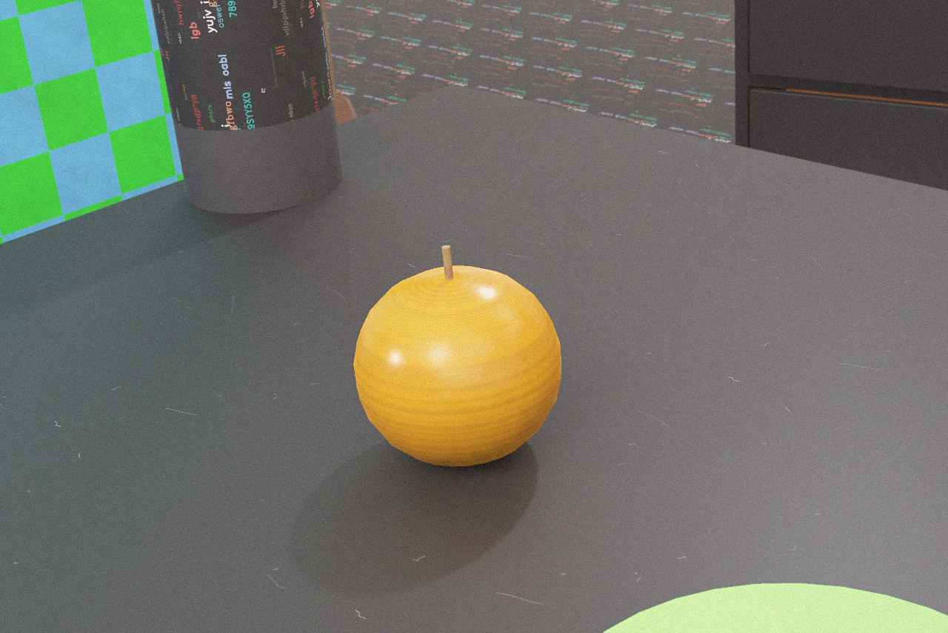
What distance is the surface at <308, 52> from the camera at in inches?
25.0 inches
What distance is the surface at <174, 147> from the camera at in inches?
41.2 inches
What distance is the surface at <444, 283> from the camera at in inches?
16.3 inches
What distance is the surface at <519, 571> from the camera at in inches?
15.0 inches
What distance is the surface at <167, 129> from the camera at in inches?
40.8 inches
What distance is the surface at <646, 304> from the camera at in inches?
20.7 inches
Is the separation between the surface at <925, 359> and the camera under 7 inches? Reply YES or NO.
NO
